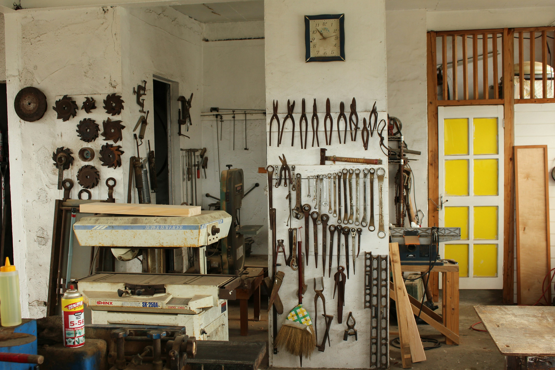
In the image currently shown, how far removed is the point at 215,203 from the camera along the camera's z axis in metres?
5.30

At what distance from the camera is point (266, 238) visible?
539 centimetres

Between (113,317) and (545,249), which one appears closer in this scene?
(113,317)

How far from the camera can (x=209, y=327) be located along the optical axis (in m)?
2.25

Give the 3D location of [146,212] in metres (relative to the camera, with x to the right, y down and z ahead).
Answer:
(-0.72, 0.15, 2.30)

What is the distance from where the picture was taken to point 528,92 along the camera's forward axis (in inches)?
173

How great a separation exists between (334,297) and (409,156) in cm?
199

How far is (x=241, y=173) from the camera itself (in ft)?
13.0

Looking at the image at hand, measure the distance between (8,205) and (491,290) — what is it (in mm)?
5205

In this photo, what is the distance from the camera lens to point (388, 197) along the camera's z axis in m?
3.26

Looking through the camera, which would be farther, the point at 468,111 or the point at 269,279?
the point at 468,111

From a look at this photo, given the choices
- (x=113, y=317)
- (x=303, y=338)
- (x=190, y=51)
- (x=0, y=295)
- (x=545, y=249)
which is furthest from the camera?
(x=190, y=51)

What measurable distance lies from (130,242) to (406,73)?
11.0 ft

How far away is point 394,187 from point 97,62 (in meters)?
3.09

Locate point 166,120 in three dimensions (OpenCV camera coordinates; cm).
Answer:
(-131, -76, 493)

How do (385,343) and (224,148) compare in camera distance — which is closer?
(385,343)

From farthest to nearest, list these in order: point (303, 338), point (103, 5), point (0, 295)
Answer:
point (103, 5) > point (303, 338) > point (0, 295)

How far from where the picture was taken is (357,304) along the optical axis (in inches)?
121

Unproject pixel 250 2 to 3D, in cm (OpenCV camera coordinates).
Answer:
(-30, -204, 467)

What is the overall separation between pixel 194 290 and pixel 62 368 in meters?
0.82

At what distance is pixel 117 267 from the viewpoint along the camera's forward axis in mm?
3639

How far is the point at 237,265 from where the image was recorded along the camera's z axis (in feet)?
12.6

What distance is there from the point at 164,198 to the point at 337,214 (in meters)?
2.61
